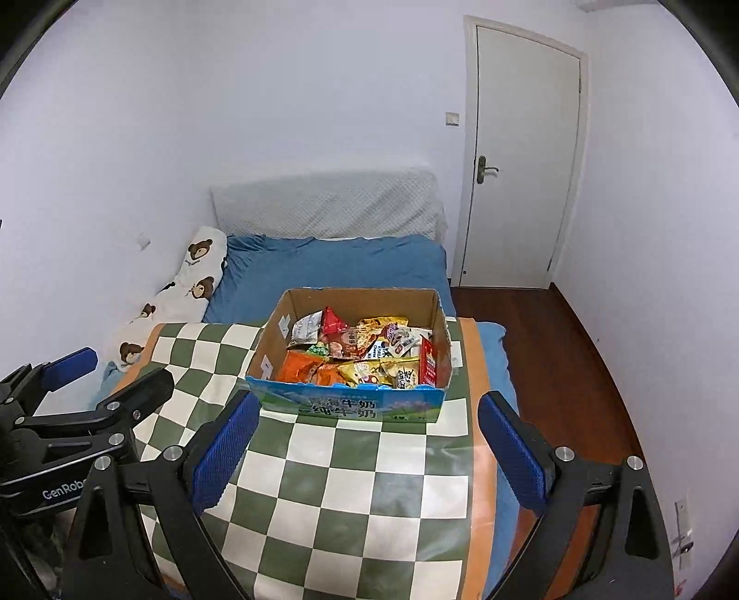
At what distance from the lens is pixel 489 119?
1.331 meters

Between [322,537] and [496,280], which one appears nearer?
[322,537]

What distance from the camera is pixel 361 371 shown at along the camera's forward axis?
50.8 centimetres

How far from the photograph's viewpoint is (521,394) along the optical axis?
4.513 ft

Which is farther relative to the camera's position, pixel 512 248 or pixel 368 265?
pixel 512 248

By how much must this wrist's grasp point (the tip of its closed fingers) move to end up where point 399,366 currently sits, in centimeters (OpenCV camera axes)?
(5.8, 6.1, 39.1)

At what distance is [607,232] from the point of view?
1285mm

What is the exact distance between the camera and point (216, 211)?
1.722 m

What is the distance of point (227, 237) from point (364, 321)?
1.606 metres

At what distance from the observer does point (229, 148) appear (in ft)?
4.893

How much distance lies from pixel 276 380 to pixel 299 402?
119 mm

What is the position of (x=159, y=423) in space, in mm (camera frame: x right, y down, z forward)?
(-443, 235, 456)

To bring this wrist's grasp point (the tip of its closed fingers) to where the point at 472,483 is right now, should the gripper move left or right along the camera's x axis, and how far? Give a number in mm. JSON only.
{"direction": "right", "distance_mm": 168}

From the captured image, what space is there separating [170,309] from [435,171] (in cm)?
170.3

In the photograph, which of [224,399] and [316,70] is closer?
[224,399]

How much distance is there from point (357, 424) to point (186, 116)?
1.978 meters

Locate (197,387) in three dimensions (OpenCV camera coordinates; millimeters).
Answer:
(-376, 164, 537)

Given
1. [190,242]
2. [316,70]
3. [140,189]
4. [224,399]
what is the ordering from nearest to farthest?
[224,399], [140,189], [316,70], [190,242]

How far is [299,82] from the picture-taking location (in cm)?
124.2

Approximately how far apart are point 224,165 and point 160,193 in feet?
1.754

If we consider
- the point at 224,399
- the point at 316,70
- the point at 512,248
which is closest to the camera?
the point at 224,399

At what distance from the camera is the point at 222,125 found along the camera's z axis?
1380 mm

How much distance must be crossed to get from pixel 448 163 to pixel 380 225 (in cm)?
59.7

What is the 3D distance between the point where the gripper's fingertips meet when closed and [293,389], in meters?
0.339

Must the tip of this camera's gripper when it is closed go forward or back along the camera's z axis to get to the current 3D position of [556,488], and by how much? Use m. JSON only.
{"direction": "back", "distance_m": 0.072}

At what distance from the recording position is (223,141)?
1.454 meters

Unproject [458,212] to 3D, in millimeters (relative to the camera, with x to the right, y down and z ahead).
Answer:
(612, -676, 1763)
